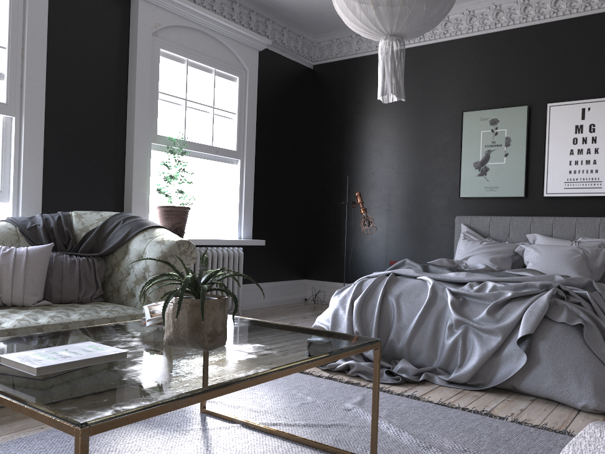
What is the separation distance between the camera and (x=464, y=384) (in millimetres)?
3822

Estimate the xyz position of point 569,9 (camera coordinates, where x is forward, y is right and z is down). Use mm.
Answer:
(6166, 2960, -2417)

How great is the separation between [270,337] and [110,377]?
0.84 meters

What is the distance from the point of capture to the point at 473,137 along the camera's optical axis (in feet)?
22.2

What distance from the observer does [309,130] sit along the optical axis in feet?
27.0

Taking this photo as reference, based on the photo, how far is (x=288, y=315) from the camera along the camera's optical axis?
675 cm

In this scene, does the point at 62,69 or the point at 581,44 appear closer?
the point at 62,69

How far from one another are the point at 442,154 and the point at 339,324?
136 inches

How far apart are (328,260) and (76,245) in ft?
14.2

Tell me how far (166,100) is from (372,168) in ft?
9.85

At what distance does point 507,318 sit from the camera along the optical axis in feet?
12.4

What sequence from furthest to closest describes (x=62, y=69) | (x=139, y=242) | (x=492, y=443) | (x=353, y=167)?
(x=353, y=167) > (x=62, y=69) > (x=139, y=242) > (x=492, y=443)

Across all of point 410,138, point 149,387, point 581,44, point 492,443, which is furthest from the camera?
point 410,138

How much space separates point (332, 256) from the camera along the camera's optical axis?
26.1ft

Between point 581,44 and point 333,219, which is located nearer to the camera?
point 581,44

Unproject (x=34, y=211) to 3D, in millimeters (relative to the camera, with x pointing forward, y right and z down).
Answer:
(4741, -2304, -136)

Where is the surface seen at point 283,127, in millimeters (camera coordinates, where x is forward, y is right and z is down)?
(7720, -269, -1383)

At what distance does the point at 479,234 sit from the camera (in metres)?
6.54

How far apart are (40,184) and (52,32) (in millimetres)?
1394

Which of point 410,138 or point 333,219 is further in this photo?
point 333,219

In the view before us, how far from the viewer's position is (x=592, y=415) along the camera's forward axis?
3257mm

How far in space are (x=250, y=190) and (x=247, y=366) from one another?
207 inches

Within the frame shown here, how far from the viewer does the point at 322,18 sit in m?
7.46
